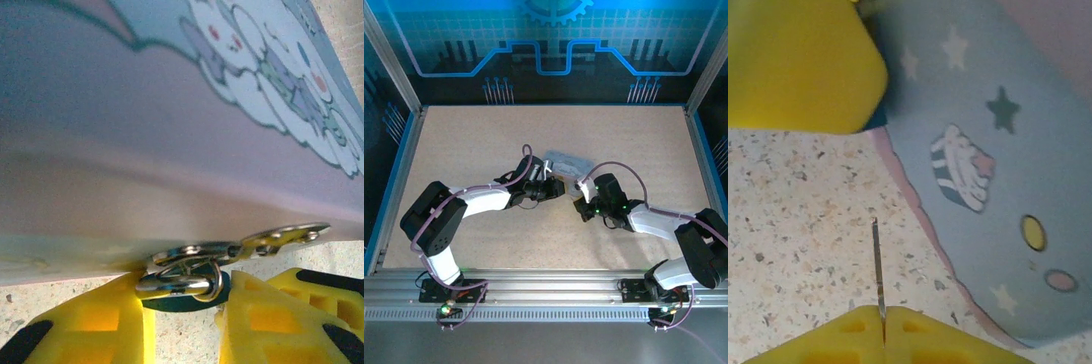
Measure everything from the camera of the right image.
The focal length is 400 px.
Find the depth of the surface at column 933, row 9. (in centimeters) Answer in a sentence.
The camera is separated from the surface at column 933, row 9 by 6.8 centimeters.
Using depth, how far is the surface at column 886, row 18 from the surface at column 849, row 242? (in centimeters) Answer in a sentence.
Going straight from the surface at column 886, row 18 to the surface at column 849, row 242 covers 9.3 centimeters.
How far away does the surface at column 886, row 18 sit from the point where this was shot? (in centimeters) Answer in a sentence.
In camera coordinates, the surface at column 886, row 18 has a depth of 8.0 centimeters.
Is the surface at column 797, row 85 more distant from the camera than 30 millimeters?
yes
